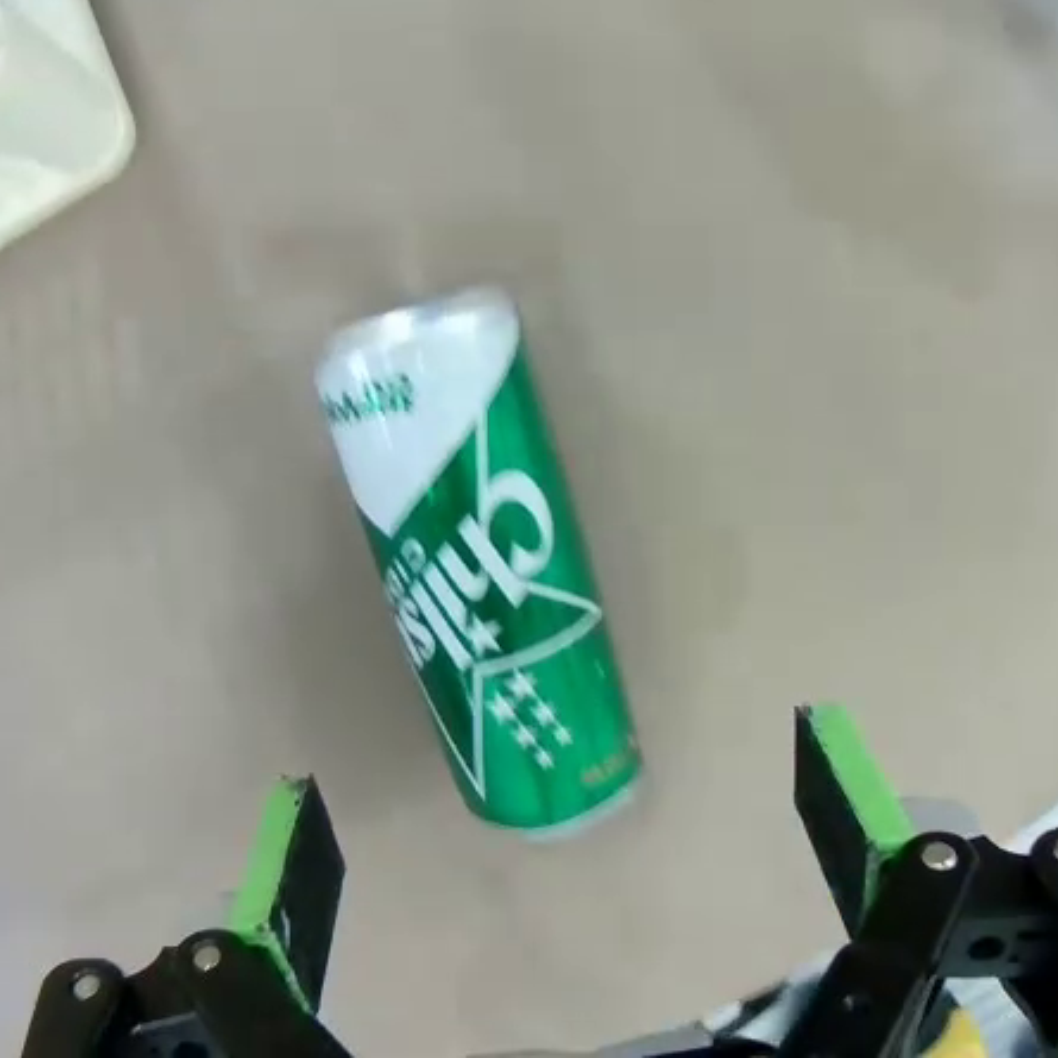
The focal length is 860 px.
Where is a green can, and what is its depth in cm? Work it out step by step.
Pixel: (479, 562)
Edges: (388, 595), (582, 538)
Apparent span = √((582 − 388)² + (595 − 538)²) = 202 px
Real span ≈ 4.9 cm
Distance = focal length × real span ÷ apparent span = 860 × 4.9 ÷ 202 = 20.9 cm
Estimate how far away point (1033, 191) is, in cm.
25.2
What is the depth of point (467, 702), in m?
0.206
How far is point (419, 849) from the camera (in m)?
0.265
